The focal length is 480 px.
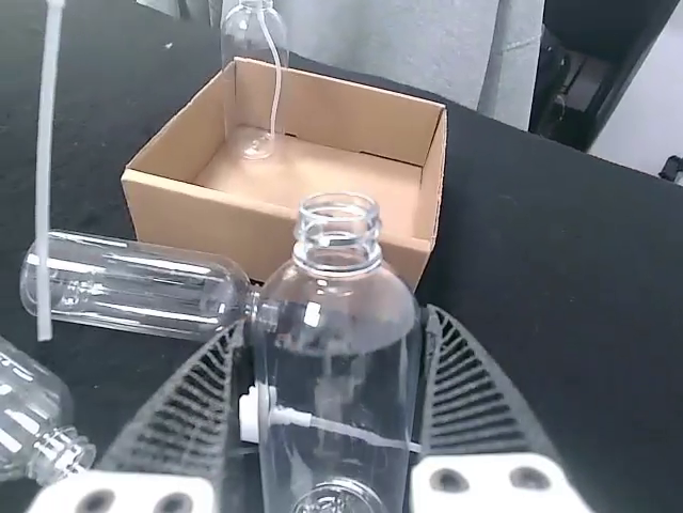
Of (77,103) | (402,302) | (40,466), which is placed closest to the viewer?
(402,302)

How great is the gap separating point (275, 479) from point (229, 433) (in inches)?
1.44

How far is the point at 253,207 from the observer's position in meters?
0.23

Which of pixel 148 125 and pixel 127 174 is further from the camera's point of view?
pixel 148 125

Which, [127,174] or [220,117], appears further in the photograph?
[220,117]

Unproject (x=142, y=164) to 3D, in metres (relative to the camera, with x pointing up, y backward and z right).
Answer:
(0.044, -0.252, -0.100)

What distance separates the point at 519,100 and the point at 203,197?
1.748 ft

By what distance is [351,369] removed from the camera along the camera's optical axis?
10.7 cm

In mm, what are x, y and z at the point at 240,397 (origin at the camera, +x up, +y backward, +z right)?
(-33, -110, -22)

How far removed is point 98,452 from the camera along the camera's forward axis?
193 mm

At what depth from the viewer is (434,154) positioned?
31.0 centimetres

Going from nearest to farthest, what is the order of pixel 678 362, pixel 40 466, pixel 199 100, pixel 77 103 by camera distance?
pixel 40 466, pixel 678 362, pixel 199 100, pixel 77 103

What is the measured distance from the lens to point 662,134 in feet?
4.74

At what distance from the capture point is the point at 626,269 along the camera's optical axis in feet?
1.01

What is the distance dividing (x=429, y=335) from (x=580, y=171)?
1.059 ft

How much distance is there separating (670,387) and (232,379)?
0.25 metres

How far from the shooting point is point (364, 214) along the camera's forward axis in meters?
0.11

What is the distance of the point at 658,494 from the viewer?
0.21 m

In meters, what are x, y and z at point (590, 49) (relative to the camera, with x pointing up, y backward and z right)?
(0.549, -1.335, 0.701)

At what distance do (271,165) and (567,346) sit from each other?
216 mm

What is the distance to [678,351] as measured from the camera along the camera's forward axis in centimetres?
26.7

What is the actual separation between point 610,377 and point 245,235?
0.657 feet

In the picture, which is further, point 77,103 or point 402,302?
point 77,103
